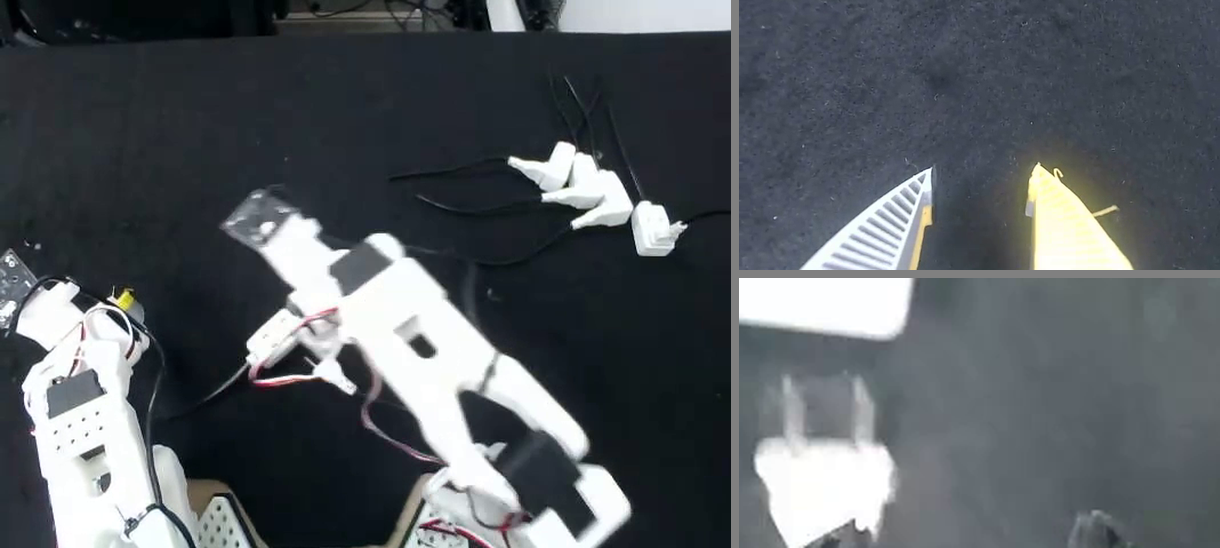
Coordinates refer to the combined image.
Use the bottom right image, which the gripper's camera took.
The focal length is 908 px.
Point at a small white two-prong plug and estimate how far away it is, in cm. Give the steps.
Location: (826, 479)
Edges: (755, 470), (881, 445)
Size in the image = √((881 − 755)² + (470 − 445)²) = 128 px
Physical size ≈ 2.5 cm
Distance = focal length × physical size ÷ size in the image = 908 × 2.5 ÷ 128 = 17.7 cm
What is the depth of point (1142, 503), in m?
0.179
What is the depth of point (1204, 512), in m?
0.180
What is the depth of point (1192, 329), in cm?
16.9
